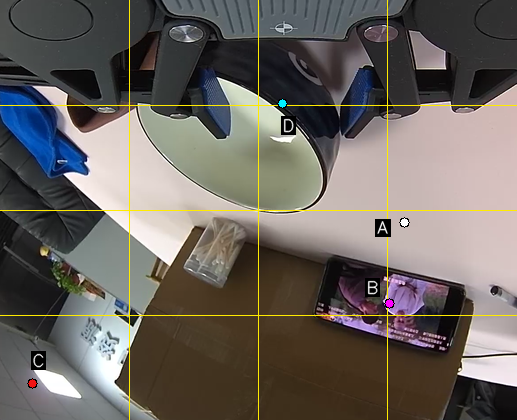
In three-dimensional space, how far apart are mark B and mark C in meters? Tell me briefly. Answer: Around 4.637 m.
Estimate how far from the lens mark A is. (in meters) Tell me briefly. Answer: 0.256 m from the camera.
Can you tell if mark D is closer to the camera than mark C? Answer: Yes
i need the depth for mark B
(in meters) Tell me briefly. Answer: Roughly 0.334 m from the viewpoint.
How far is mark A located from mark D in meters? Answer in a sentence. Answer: It comes to 0.185 m.
